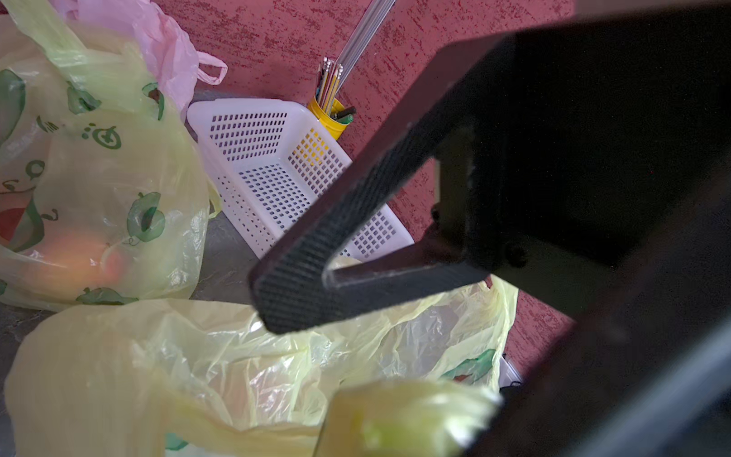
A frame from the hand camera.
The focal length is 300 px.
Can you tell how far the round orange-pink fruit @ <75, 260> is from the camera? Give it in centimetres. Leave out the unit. 23.4
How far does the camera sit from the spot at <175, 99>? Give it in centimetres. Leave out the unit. 33.3
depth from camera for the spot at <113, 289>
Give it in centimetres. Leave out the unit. 25.4
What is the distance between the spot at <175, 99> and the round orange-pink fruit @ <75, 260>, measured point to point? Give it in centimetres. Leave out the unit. 18.9
